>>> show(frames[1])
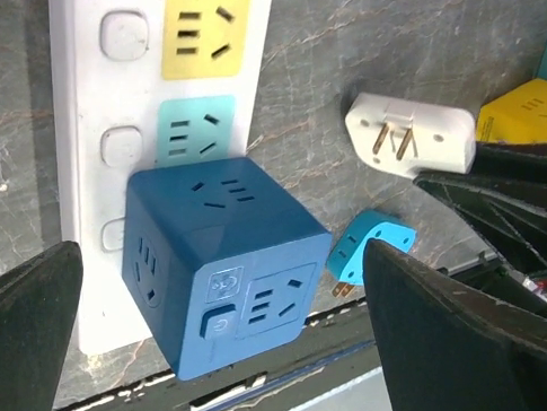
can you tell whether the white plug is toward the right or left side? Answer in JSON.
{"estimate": "right"}
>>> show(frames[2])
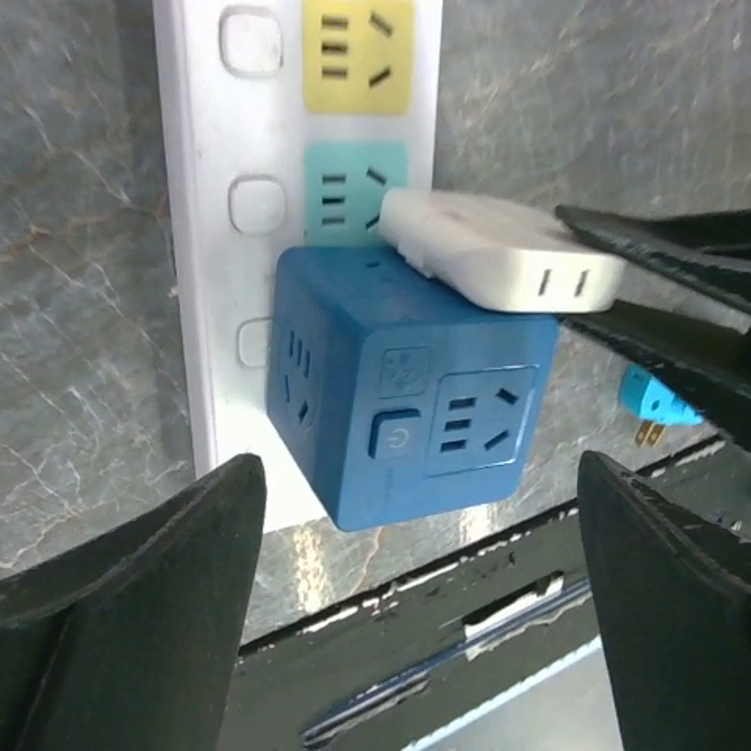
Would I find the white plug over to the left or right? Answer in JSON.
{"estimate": "right"}
